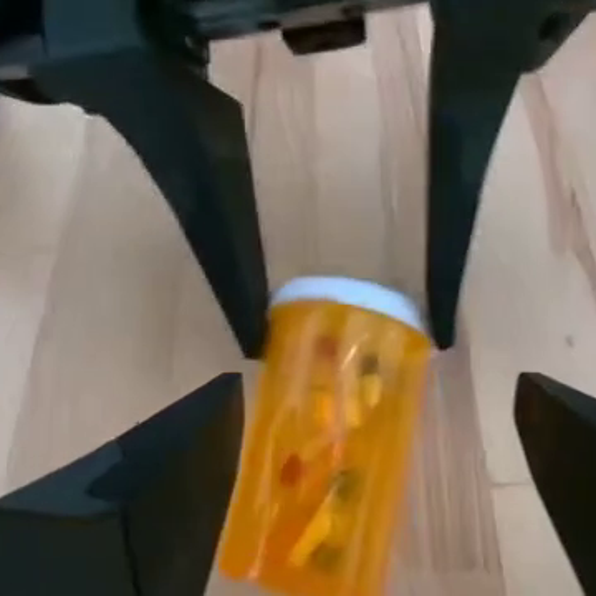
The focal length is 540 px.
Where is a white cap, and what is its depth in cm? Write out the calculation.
Location: (341, 290)
Endpoints: (281, 287), (417, 310)
Span in the image = sqrt((417 - 281)^2 + (310 - 287)^2) = 138 px
Real span ≈ 3.3 cm
Depth = focal length * real span / span in the image = 540 * 3.3 / 138 = 12.9 cm
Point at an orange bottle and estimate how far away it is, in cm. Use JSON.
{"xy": [315, 507], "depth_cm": 10.9}
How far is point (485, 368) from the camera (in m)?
0.165
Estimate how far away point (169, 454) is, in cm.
7.0
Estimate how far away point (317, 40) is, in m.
0.132
